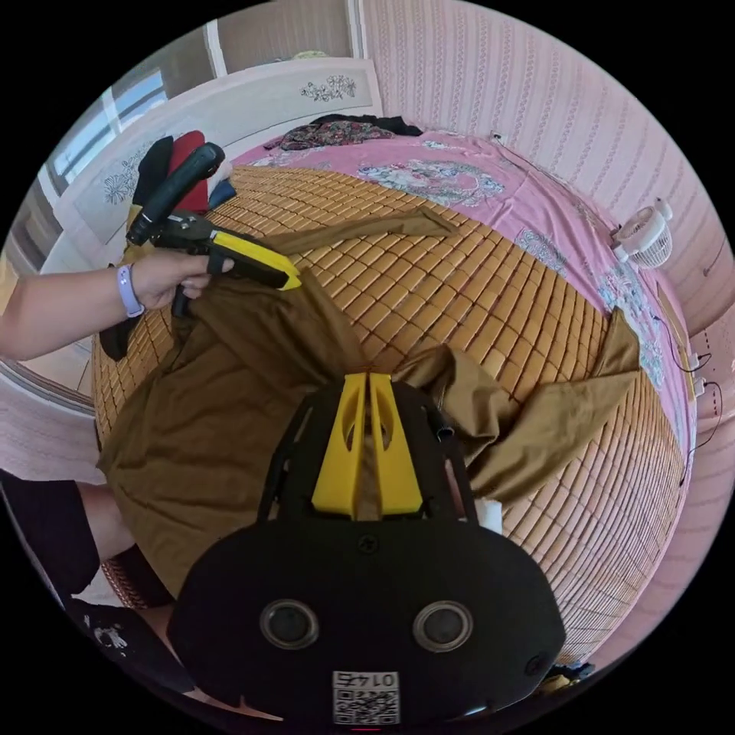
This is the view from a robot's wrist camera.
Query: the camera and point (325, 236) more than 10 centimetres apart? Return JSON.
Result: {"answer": true}
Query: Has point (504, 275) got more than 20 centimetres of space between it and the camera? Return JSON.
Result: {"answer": true}
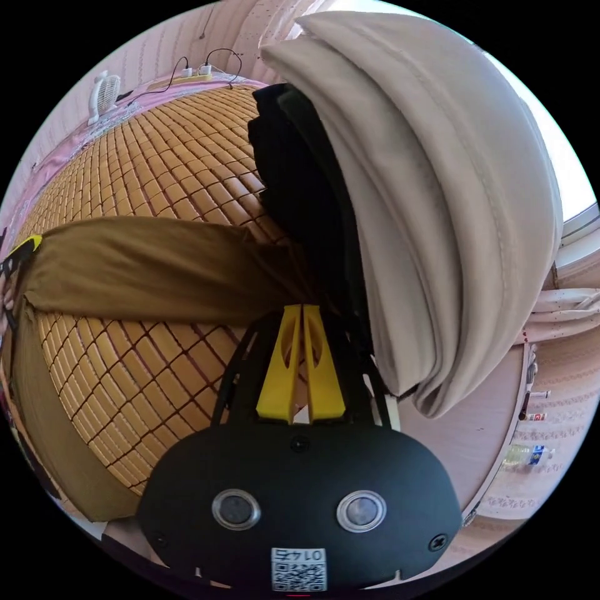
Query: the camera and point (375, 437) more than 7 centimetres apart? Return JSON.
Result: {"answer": false}
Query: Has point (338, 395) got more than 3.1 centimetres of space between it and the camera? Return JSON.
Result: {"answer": true}
